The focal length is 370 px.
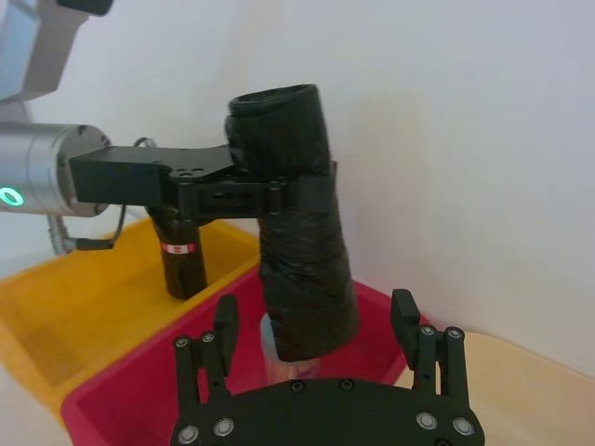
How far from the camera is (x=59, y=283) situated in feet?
1.320

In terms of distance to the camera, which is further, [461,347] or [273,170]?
[273,170]

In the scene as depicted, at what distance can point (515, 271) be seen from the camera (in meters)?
0.265

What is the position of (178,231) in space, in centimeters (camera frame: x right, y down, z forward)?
(-12.8, 0.9, 38.6)

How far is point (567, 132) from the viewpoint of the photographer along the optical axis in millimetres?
214

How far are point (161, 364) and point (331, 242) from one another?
206 millimetres

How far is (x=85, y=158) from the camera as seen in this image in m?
0.209

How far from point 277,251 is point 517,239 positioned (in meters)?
0.176

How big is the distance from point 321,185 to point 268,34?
21.7 cm

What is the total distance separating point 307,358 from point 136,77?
0.432 metres

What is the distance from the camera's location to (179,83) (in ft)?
1.402

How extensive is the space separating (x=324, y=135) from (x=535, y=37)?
14.2 cm

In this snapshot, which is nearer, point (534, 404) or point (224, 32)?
point (534, 404)

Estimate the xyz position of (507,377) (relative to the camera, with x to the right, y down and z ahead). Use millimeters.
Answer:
(160, 119, 278)

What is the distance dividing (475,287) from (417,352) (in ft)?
0.582

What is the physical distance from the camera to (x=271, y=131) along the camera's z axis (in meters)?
0.164

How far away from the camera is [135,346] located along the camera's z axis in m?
0.292

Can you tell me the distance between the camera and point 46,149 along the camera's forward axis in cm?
20.2

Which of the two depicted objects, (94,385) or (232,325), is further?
(94,385)

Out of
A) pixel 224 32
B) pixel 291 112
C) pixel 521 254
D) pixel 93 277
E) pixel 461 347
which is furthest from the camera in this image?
pixel 93 277

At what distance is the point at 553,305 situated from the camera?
0.841 ft

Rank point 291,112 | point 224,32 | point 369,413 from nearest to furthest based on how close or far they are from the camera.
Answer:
point 369,413
point 291,112
point 224,32

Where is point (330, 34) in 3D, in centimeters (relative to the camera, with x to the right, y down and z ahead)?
(2.5, -15.0, 29.0)
